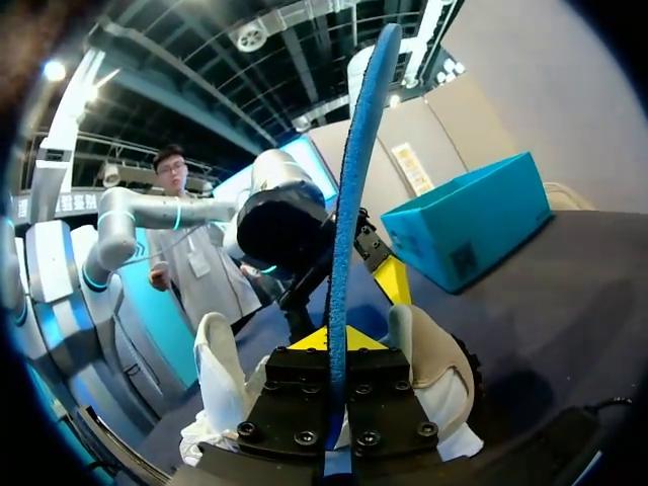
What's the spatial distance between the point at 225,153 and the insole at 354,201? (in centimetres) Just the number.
636.3
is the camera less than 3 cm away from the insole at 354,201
No
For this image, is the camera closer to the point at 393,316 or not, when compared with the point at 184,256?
Yes
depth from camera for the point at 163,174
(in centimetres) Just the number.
74.9
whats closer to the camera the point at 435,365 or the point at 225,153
point at 435,365
